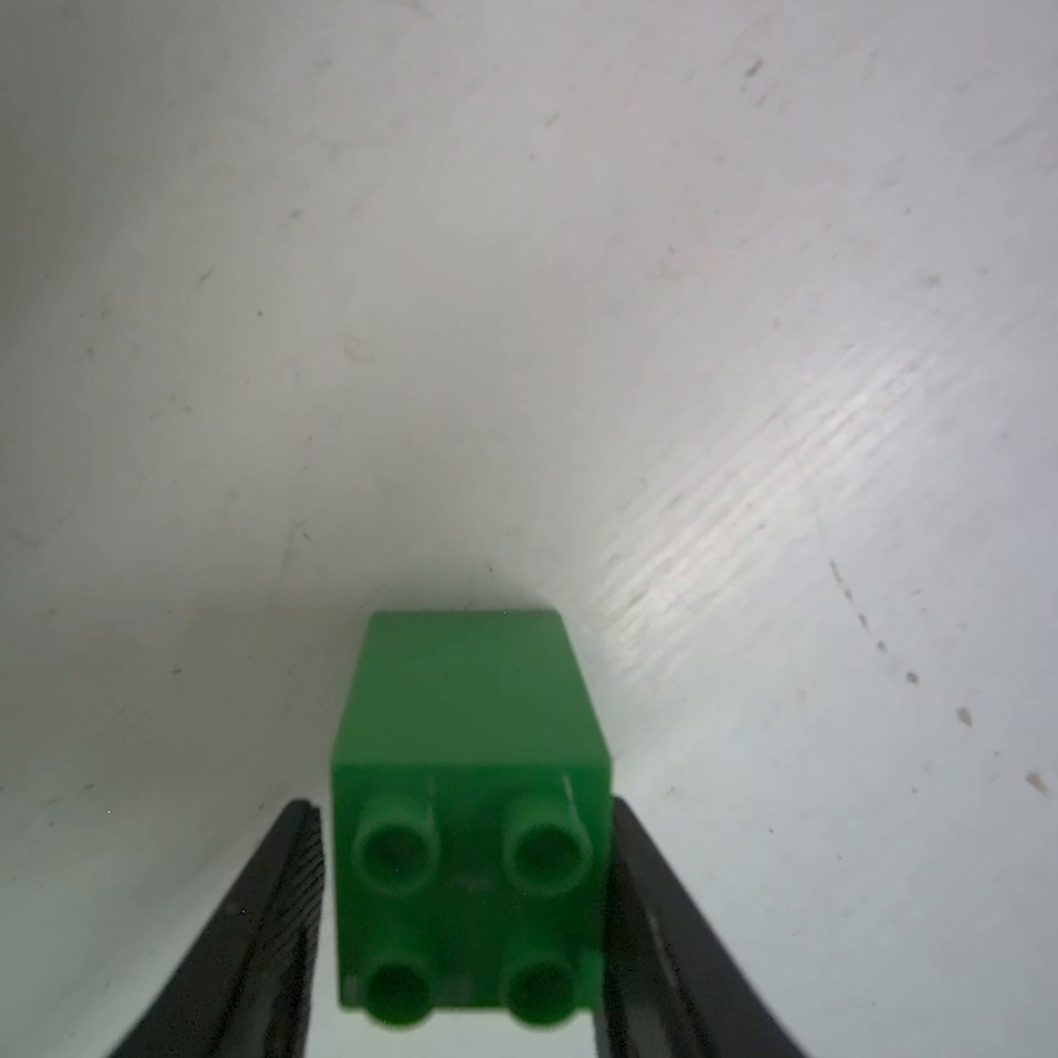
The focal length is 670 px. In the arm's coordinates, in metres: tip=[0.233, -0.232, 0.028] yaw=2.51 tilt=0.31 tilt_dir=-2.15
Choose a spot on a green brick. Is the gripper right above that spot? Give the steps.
Green brick: at (472, 773)
Where the gripper would land: (459, 834)
Error right in the picture ≈ 0.002 m
Error up in the picture ≈ 0.019 m
Picture right, in the arm's axes = (cos(yaw), sin(yaw)) = (cos(2.51), sin(2.51)) = (-0.807, 0.590)
Picture up, in the arm's axes = (-sin(yaw), cos(yaw)) = (-0.590, -0.807)
Move = error right · picture right + error up · picture up = 0.002 · (-0.807, 0.590) + 0.019 · (-0.590, -0.807) = (-0.013, -0.014) m
New position = tip + move = (0.233, -0.232) + (-0.013, -0.014) = (0.220, -0.246) m
Distance to move = √((-0.013)² + (-0.014)²) = 0.019 m
Lined up (within 0.02 m)? 0.019 < 0.02, so yes
